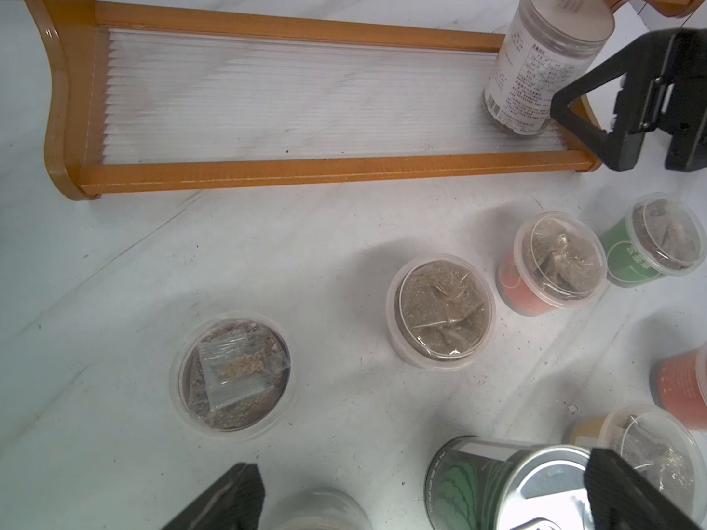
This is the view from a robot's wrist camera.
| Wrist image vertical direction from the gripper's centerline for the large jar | up |
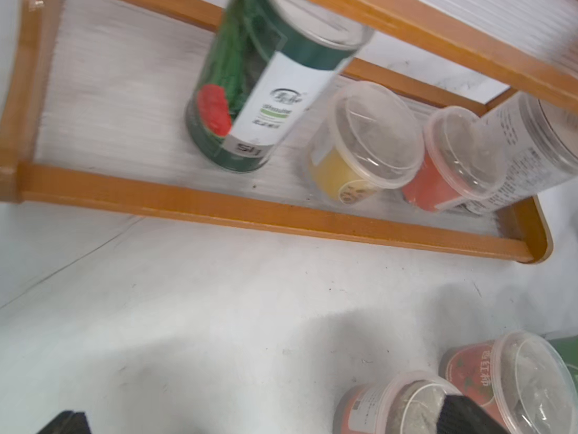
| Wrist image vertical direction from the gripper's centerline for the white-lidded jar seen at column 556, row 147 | up |
